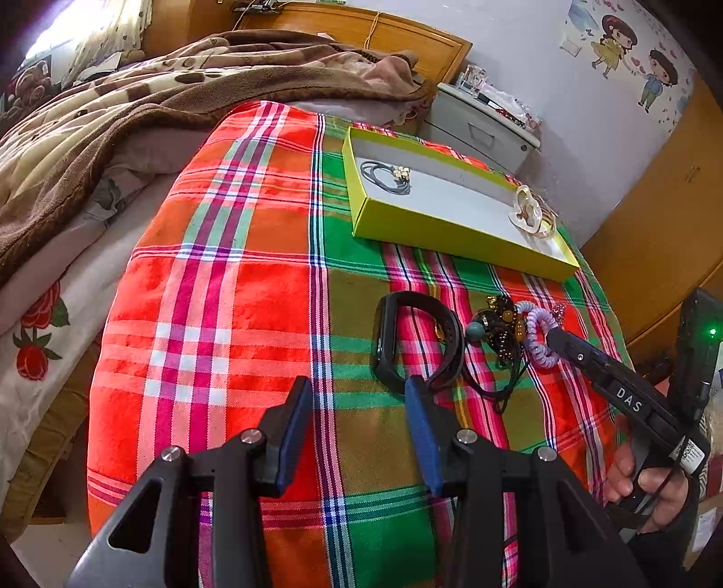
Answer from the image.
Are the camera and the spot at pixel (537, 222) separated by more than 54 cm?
No
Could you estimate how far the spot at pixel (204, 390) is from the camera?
Depth: 0.111 m.
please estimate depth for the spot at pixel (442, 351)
The depth is 0.166 m.
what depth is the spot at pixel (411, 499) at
Depth: 0.111 m.
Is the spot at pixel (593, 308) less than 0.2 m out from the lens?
No
